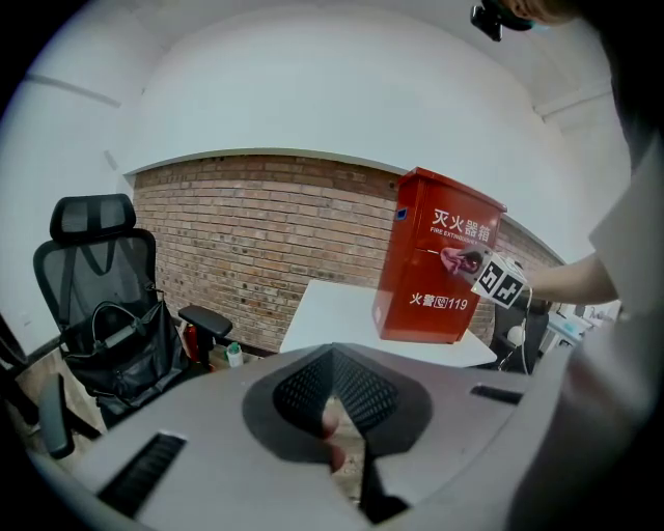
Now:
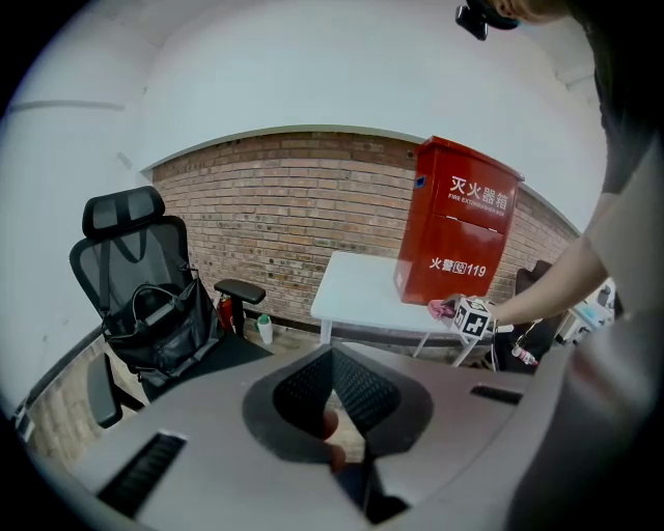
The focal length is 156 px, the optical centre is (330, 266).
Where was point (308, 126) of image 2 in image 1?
[293, 150]
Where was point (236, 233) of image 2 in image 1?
[210, 254]
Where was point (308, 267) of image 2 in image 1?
[283, 294]
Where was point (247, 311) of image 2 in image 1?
[217, 337]
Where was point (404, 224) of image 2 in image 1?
[383, 254]
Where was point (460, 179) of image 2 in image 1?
[442, 212]
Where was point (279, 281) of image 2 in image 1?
[252, 308]
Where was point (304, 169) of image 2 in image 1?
[285, 193]
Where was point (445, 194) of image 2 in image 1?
[427, 227]
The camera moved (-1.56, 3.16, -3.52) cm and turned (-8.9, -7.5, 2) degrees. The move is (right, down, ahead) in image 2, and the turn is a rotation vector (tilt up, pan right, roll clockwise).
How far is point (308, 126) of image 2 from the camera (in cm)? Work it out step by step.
In image 1: (293, 150)
Lens distortion: too large to triangulate
Estimated depth ≈ 63.5 cm
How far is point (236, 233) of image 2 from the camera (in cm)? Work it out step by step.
In image 1: (210, 254)
Lens distortion: too large to triangulate
Estimated depth ≈ 106.1 cm
